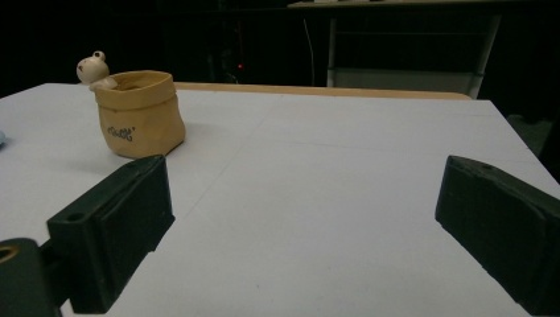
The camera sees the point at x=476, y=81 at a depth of 144 centimetres.
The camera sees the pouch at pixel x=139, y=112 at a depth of 27 centimetres.
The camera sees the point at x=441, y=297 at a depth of 16 centimetres.
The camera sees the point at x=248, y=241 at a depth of 20 centimetres.
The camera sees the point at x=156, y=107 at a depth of 28 centimetres.
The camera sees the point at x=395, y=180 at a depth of 25 centimetres.
